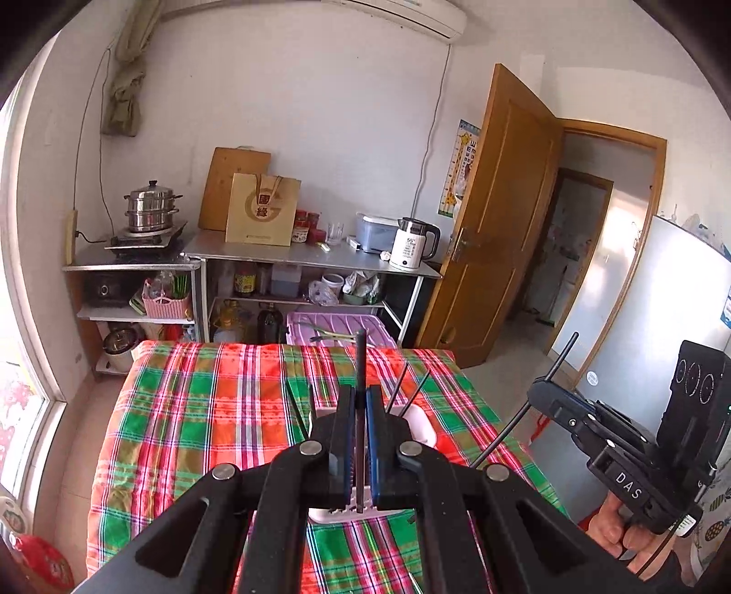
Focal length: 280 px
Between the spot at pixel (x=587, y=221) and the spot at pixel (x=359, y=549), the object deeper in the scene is the spot at pixel (x=587, y=221).
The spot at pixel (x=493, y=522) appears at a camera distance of 5.1 centimetres.
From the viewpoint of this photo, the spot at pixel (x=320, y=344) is 132.0 centimetres away.
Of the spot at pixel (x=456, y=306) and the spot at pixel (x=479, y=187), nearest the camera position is the spot at pixel (x=479, y=187).
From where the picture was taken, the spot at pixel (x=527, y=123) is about 109.5 centimetres away.
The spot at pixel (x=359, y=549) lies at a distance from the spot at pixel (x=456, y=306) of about 146.2 centimetres.
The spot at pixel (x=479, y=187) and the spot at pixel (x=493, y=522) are 145.9 centimetres apart.
